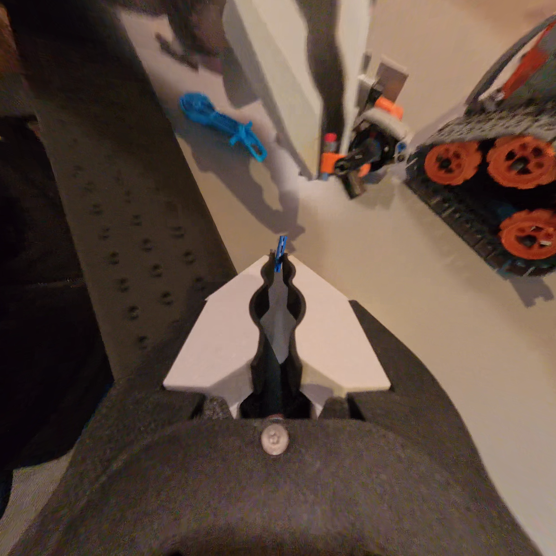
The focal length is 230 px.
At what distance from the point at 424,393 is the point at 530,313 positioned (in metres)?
0.191

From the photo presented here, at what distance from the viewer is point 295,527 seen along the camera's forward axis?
0.039m

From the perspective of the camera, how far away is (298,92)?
0.288 ft

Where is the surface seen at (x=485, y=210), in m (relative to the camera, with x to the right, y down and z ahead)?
(0.168, -0.055, 0.189)

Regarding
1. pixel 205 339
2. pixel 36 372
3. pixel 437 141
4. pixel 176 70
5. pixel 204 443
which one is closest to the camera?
pixel 204 443

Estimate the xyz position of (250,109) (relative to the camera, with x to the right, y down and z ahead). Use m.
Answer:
(-0.026, -0.160, 0.221)

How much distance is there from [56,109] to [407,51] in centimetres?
33.2

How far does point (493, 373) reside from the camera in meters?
0.167

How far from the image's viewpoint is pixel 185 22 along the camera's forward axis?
114mm

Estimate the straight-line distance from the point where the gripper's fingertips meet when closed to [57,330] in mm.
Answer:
209

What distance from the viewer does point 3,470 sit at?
211mm

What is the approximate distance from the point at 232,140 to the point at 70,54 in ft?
0.551

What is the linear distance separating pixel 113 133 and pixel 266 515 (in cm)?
25.3

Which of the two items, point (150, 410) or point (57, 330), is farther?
point (57, 330)

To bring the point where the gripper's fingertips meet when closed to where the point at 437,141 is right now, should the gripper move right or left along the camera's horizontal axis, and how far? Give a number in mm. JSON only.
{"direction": "right", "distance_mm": 110}

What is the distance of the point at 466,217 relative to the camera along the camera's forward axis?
19.0cm

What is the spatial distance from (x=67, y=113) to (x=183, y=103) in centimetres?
9.3

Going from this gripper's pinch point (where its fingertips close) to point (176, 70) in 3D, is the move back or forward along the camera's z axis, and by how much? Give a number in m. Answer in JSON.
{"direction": "forward", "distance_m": 0.078}

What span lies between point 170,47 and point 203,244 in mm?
226

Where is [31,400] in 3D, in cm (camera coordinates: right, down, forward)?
(-20.4, 10.2, 19.3)

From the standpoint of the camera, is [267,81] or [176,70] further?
[176,70]

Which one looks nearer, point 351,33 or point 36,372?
point 351,33

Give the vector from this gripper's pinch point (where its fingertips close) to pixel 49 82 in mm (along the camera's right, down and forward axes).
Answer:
(-196, -153, 47)

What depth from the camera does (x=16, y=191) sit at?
0.215m

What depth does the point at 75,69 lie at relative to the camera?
203mm

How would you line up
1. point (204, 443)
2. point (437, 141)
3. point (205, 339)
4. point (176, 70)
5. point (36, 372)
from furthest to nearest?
point (176, 70) → point (36, 372) → point (437, 141) → point (205, 339) → point (204, 443)

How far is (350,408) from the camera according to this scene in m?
0.060
